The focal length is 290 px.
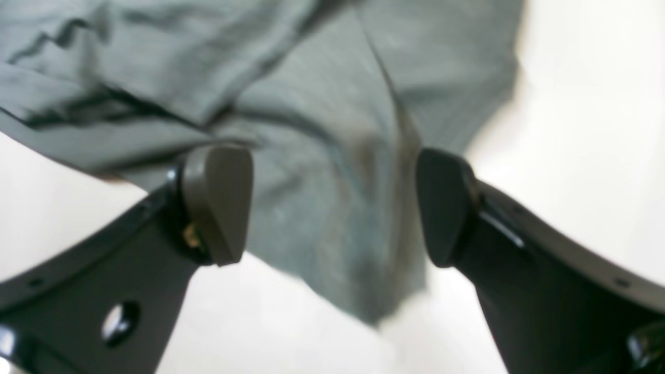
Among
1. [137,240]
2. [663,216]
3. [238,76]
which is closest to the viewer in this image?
[137,240]

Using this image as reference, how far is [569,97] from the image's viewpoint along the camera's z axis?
17.0 cm

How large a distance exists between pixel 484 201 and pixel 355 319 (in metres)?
0.147

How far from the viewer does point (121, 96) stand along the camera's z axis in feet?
0.798

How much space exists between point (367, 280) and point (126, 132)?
0.764ft

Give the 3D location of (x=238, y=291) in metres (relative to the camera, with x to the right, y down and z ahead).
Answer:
(-0.070, 0.076, 0.210)

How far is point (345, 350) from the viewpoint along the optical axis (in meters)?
0.192

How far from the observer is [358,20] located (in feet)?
0.657

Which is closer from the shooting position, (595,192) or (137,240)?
(137,240)

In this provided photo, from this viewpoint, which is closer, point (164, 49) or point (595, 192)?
point (595, 192)

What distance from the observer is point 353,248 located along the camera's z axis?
0.628 feet

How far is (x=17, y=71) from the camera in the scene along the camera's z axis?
27.3 cm

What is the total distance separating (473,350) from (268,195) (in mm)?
167

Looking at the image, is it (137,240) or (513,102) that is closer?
(137,240)

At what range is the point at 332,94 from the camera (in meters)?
0.200

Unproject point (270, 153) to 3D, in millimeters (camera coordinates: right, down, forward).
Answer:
(-46, -25, 208)

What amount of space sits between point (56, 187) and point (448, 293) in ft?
1.140

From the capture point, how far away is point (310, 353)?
19.6 cm

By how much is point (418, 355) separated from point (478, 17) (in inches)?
8.72

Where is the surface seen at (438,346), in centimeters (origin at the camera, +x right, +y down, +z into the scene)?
(6.7, 10.1, 18.0)

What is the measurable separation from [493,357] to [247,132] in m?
0.224

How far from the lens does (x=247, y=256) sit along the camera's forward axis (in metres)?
0.210

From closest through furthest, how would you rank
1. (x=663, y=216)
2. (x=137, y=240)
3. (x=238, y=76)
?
(x=137, y=240), (x=663, y=216), (x=238, y=76)
